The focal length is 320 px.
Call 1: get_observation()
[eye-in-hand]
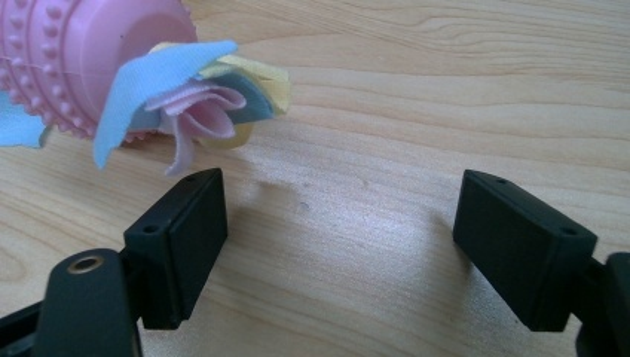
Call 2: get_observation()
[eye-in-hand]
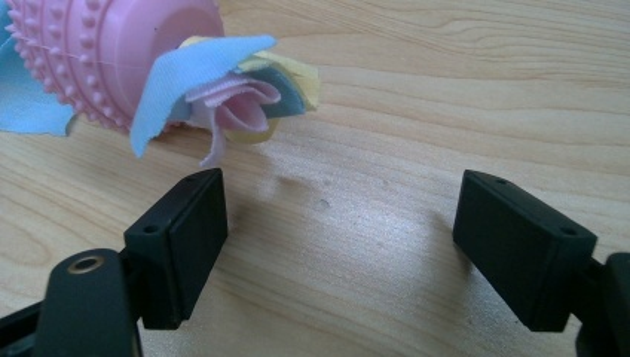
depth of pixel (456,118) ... 0.124 m
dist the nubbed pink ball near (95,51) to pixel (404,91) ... 0.104 m
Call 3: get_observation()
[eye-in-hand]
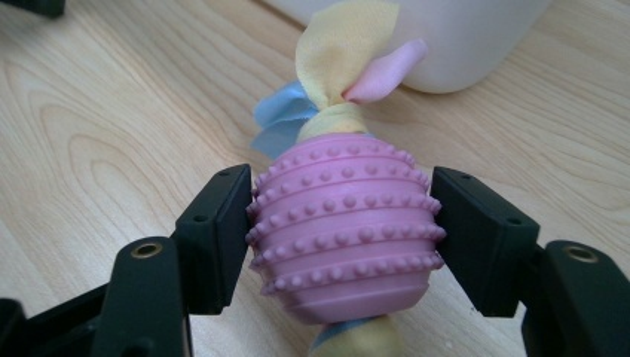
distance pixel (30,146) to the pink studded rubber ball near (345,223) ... 0.183 m
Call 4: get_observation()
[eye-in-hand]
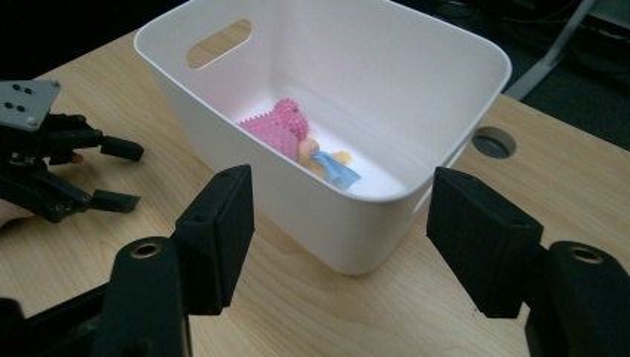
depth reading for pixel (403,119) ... 0.343 m
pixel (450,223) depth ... 0.089 m
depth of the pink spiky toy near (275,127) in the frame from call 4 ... 0.356 m
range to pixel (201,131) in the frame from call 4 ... 0.264 m
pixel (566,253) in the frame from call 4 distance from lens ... 0.065 m
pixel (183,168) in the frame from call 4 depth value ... 0.365 m
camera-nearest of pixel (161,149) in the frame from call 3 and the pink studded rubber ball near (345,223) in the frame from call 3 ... the pink studded rubber ball near (345,223) in the frame from call 3
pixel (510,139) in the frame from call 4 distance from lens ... 0.383 m
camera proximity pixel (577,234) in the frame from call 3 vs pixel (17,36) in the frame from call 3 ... pixel (577,234) in the frame from call 3
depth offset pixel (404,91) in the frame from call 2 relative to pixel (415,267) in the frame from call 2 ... 0.033 m
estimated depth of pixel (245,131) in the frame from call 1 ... 0.094 m
